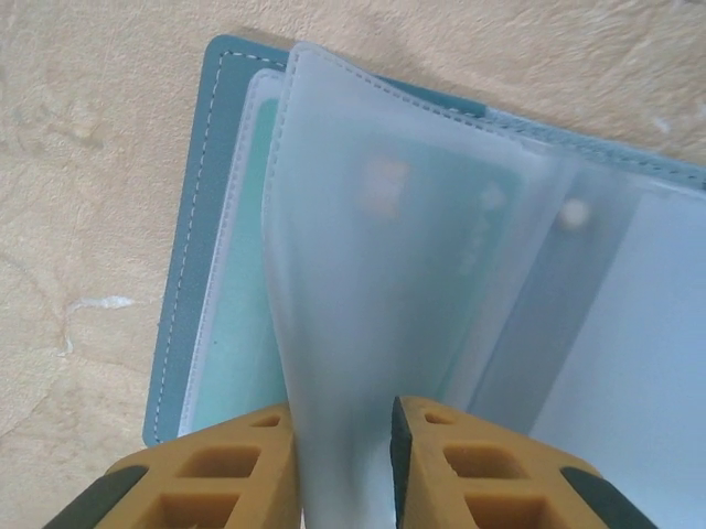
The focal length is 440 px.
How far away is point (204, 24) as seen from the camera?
0.308 ft

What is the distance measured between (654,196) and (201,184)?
0.097 metres

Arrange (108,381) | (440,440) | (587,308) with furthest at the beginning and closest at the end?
(108,381)
(587,308)
(440,440)

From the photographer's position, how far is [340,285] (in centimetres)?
9.8

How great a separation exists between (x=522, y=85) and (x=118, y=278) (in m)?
0.105

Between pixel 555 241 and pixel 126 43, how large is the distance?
0.342 ft

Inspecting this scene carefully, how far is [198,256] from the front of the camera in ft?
0.346

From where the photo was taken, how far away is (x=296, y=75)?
0.092 meters

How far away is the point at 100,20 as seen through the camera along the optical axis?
9.7 centimetres

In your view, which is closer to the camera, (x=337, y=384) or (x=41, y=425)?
(x=337, y=384)

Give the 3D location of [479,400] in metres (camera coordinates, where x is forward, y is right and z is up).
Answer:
(0.101, 0.030, -0.032)

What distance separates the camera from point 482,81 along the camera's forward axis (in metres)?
0.088

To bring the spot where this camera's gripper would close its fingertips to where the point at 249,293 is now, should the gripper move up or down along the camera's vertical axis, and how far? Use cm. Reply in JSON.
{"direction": "up", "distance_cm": 2.6}

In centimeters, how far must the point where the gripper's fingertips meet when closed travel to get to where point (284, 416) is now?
1.9

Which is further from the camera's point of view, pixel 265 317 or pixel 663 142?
pixel 265 317

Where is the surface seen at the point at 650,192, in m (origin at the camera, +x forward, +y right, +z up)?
(0.085, 0.059, 0.014)

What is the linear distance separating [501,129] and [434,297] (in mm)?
38

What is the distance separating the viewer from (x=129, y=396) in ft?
0.390

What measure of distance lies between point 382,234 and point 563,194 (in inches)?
1.49

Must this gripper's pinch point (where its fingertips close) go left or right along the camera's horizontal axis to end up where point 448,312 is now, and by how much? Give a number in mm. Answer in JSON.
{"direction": "right", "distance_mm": 21}

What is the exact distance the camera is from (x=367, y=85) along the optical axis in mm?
89

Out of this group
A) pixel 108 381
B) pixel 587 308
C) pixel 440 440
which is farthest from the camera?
pixel 108 381

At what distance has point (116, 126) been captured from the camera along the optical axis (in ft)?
0.336

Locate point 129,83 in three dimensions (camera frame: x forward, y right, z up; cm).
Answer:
(9.9, -5.1, 4.1)

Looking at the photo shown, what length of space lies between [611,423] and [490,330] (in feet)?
0.116

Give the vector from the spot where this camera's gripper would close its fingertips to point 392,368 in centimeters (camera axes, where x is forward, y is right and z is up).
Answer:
(0.7, 0.9, 0.9)
